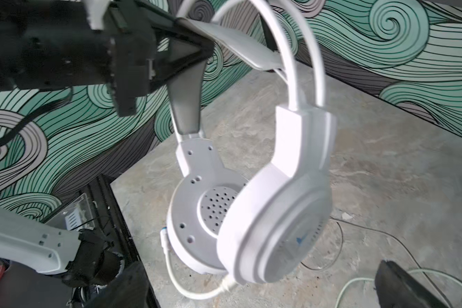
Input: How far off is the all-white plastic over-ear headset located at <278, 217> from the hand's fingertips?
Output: 2.1 in
